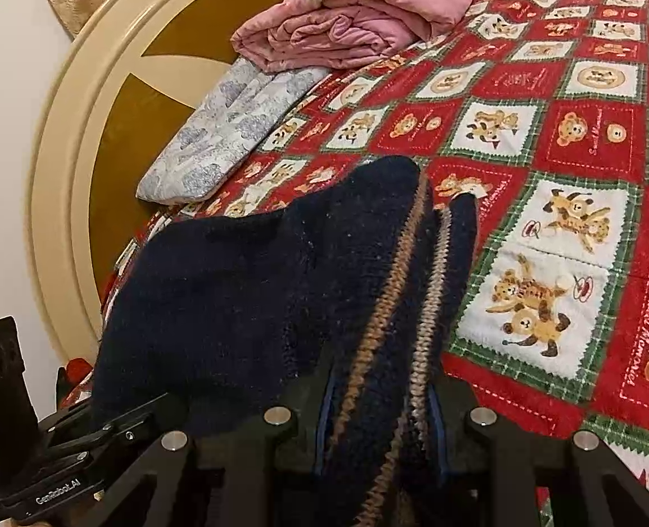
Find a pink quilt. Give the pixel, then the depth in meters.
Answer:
(367, 8), 0.516 meters

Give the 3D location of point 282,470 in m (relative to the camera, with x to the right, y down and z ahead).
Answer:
(-0.011, 0.044, 0.065)

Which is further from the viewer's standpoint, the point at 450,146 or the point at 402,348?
the point at 450,146

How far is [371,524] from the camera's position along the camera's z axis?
0.211ft

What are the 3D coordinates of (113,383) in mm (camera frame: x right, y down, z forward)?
(-111, 60, 146)

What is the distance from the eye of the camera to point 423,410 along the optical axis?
0.080 m

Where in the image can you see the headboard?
(92, 109)

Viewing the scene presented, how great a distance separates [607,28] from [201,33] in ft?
2.782

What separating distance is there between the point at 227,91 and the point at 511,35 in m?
0.628

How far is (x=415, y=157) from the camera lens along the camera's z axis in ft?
1.028

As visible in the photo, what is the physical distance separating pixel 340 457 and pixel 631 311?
16.1cm

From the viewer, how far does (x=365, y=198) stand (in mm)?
122

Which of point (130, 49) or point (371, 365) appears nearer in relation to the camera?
point (371, 365)

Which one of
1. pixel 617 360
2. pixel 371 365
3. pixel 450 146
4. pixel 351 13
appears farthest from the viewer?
pixel 351 13

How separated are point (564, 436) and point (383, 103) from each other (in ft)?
1.403

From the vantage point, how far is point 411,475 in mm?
74

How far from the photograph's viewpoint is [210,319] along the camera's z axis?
157 mm

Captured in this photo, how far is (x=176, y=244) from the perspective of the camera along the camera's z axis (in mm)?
181

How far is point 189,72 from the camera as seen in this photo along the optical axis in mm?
707
